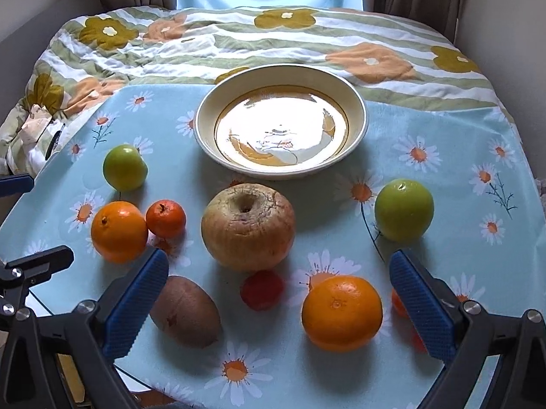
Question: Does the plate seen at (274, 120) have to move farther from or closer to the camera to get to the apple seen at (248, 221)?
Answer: closer

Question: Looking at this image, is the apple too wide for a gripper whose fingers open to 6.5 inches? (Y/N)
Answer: N

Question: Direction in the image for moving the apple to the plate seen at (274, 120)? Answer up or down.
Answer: up

